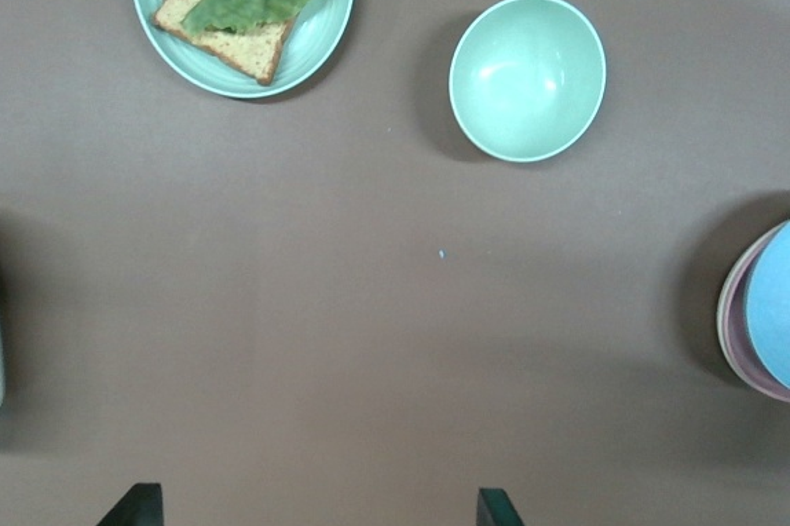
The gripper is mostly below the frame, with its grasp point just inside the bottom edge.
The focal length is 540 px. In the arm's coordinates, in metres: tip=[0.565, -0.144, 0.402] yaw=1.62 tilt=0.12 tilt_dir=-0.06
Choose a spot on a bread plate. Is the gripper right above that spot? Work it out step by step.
Bread plate: pixel (322, 41)
Where the gripper would land: (349, 295)
Gap right in the image ~ -0.018 m
Gap up in the image ~ 0.240 m
Image right, in the arm's axes = (cos(yaw), sin(yaw)) = (cos(1.62), sin(1.62)) = (-0.049, 0.999)
Image up, in the arm's axes = (-sin(yaw), cos(yaw)) = (-0.999, -0.049)
Move = gap right * image right + gap up * image up = -0.018 * (-0.049, 0.999) + 0.240 * (-0.999, -0.049) = (-0.239, -0.030) m
New position = tip + move = (0.565, -0.144) + (-0.239, -0.030) = (0.326, -0.174) m
Distance to move = sqrt((-0.239)**2 + (-0.030)**2) = 0.241 m
Lined up (within 0.02 m)? 0.241 >= 0.02, so no
